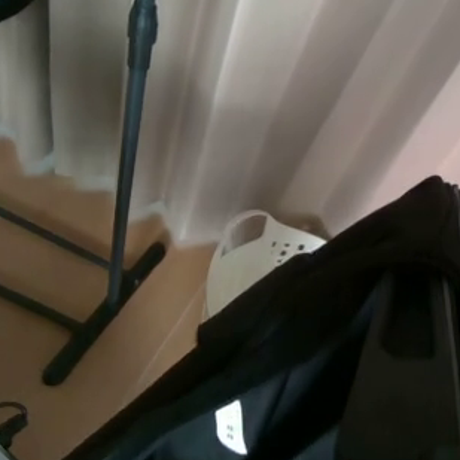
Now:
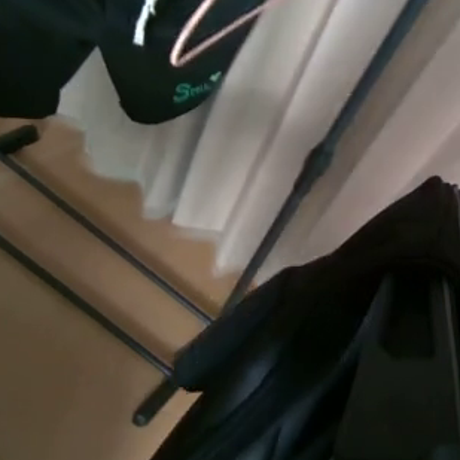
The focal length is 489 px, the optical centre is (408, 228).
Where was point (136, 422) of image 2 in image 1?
[47, 381]
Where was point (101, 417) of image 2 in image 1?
[9, 385]
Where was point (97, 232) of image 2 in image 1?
out of view
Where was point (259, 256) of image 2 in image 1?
[125, 165]
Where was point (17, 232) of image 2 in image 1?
out of view
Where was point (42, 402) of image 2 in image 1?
out of view
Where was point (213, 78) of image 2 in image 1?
out of view
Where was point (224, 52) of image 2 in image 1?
out of view
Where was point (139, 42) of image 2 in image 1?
out of view
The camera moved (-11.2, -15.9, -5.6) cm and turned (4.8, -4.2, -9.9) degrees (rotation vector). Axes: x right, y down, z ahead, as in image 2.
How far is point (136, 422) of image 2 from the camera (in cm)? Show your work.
In image 1: (47, 381)
Lens distortion: too large to triangulate
Estimated depth ~ 112.1 cm
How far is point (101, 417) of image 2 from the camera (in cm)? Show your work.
In image 1: (9, 385)
Lens distortion: too large to triangulate
Estimated depth ~ 109.6 cm
